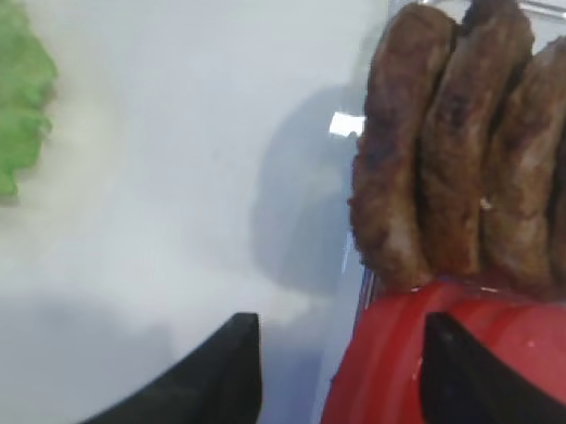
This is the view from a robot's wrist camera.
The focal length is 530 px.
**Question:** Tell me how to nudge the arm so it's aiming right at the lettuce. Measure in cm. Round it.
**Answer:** Left 12 centimetres, up 6 centimetres

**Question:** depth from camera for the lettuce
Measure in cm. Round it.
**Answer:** About 19 centimetres

